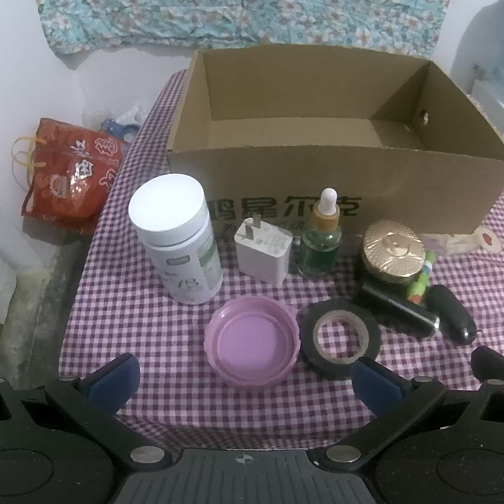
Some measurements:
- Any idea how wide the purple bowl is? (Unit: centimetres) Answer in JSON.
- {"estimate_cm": 7.5}
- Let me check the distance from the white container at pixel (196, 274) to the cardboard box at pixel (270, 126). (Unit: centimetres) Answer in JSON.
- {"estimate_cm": 27.2}
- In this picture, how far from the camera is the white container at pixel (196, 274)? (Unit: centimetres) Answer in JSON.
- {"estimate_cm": 25.1}
